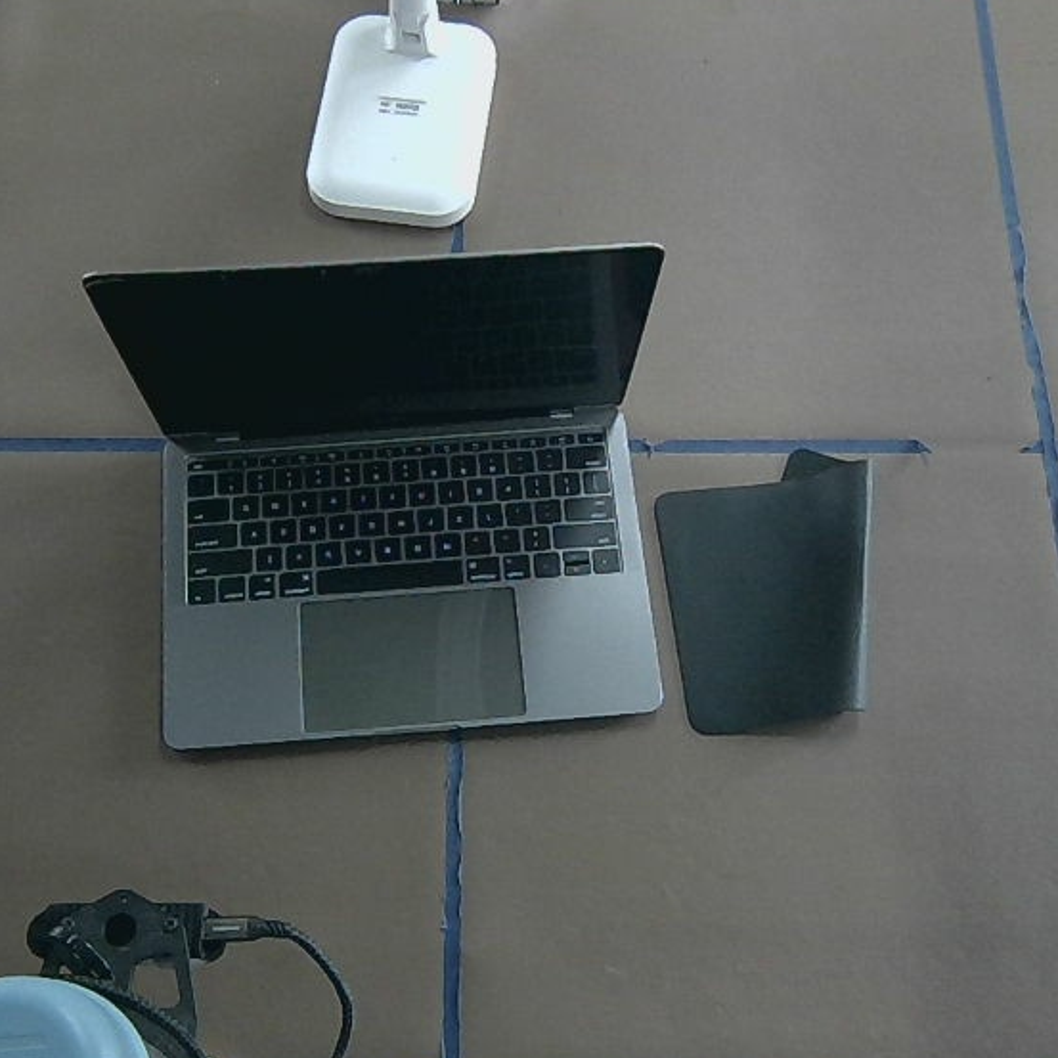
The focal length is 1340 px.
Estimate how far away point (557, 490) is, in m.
0.88
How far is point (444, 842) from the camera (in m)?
0.80
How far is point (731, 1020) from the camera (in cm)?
76.7
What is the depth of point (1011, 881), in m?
0.80
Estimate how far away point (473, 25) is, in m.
0.99
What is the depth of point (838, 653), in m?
0.83
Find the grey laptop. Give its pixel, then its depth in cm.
(448, 450), 88.8 cm
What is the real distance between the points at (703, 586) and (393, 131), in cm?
40.3
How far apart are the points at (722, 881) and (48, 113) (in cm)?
72.8
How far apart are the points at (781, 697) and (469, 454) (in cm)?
25.7
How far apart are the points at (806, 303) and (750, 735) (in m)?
0.32
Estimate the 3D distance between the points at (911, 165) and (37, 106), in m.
0.65
